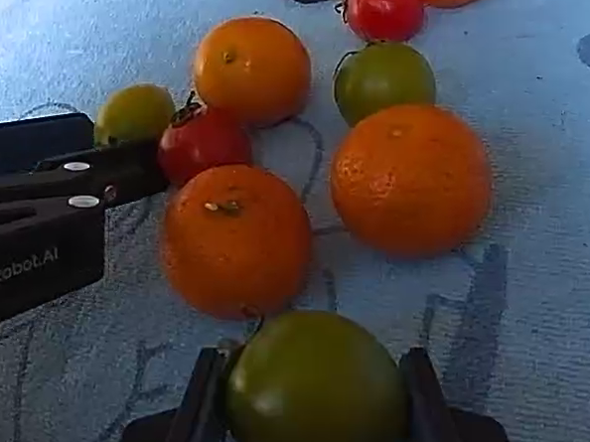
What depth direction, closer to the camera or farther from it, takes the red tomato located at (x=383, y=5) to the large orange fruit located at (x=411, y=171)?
Closer.

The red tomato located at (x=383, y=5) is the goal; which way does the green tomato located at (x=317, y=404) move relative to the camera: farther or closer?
Farther.

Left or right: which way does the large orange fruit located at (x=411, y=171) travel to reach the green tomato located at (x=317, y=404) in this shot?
Left.

